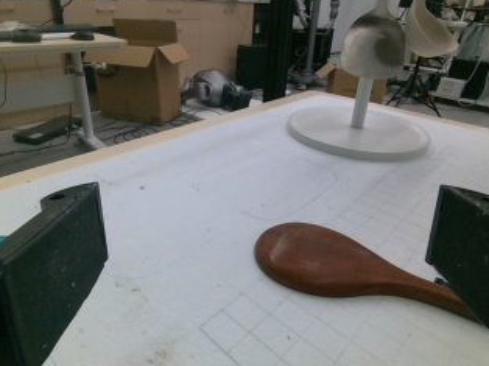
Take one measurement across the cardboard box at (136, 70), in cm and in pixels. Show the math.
Real span ~ 69.1 cm
Edges: (134, 121), (138, 20)
Span in pixels = sqrt((138 - 134)**2 + (121 - 20)**2) = 101 px
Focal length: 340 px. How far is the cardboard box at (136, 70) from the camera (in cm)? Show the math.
Depth = focal length * real span / span in pixels = 340 * 69.1 / 101 = 232.6 cm
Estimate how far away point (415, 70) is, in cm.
311.6
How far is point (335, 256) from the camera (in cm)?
24.8
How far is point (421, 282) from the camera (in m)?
0.230
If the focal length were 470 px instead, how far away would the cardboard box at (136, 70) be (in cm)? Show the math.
Depth = focal length * real span / span in pixels = 470 * 69.1 / 101 = 321.6 cm
